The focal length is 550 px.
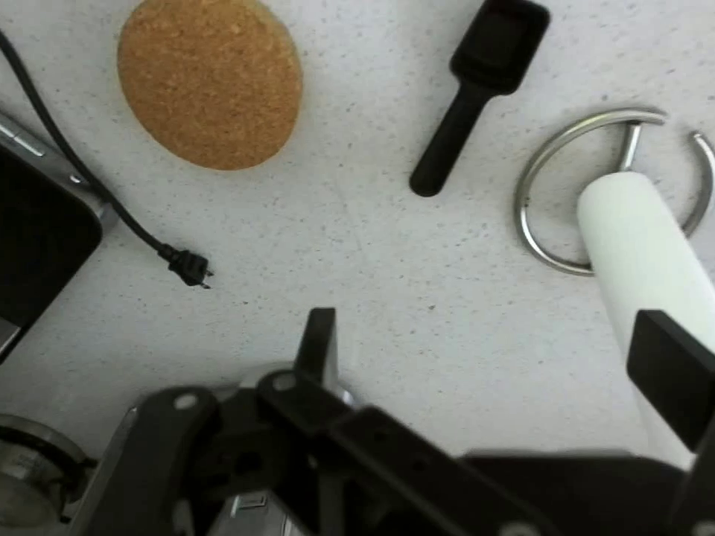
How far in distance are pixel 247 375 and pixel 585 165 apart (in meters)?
0.386

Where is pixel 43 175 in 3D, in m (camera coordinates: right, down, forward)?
(-0.226, -0.067, 0.404)

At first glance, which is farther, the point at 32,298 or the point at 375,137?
the point at 32,298

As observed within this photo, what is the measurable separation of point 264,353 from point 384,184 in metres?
0.233

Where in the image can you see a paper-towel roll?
(664, 260)

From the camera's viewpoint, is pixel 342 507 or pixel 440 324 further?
pixel 440 324

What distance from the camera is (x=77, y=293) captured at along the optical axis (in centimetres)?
53.0

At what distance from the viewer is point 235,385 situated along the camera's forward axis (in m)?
0.592

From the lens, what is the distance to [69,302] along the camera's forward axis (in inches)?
21.30

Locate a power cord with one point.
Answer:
(69, 150)

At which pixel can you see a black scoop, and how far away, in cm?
(471, 104), 34.5 cm

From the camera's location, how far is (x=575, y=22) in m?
0.323

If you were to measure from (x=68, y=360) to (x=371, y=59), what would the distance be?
1.528 feet

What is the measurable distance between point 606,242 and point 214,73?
260 mm

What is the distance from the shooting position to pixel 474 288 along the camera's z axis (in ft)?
1.521

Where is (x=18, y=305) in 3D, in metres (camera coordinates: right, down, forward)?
(-0.298, 0.033, 0.493)

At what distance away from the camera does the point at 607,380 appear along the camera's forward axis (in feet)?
1.692

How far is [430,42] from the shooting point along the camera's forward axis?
34.2 centimetres

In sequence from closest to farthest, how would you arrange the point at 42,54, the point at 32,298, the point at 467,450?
the point at 42,54 → the point at 32,298 → the point at 467,450

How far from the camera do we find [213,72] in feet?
1.114
